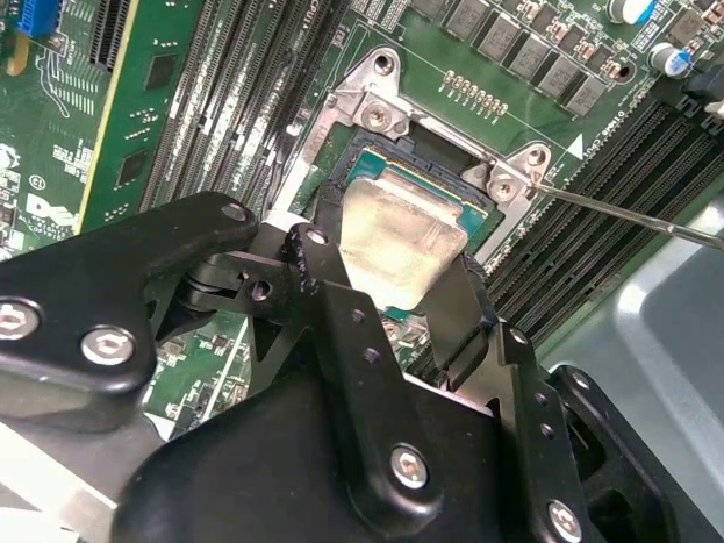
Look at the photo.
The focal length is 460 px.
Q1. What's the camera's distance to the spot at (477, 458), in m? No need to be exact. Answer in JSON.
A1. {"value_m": 0.08}

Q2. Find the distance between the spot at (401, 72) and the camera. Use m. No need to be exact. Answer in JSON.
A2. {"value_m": 0.13}

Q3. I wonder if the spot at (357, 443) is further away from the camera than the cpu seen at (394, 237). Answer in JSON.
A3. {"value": false}

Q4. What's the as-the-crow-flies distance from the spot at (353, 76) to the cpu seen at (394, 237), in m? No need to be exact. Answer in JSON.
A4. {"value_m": 0.05}

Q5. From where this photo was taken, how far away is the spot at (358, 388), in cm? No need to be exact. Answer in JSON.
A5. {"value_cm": 7}

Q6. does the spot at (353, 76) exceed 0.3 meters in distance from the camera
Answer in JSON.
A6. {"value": false}

